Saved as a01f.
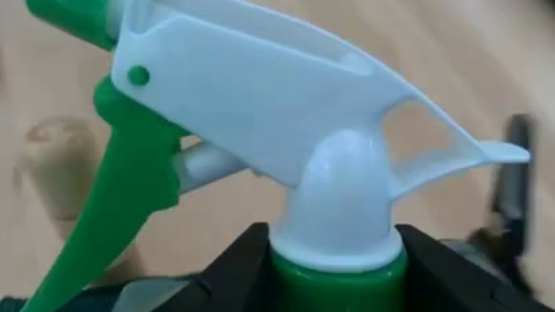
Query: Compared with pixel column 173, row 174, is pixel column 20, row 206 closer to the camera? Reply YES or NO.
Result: NO
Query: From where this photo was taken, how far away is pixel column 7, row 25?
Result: 336 millimetres
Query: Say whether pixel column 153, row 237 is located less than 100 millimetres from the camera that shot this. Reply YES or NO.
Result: NO
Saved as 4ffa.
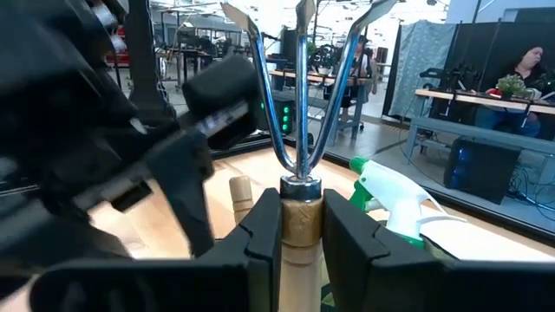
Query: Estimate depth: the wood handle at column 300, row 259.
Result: 102 millimetres
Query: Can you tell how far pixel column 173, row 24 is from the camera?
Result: 4340 millimetres
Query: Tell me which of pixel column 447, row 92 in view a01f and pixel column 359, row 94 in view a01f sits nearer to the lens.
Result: Pixel column 359, row 94 in view a01f
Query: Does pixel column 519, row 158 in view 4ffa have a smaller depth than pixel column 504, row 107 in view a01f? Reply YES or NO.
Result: NO
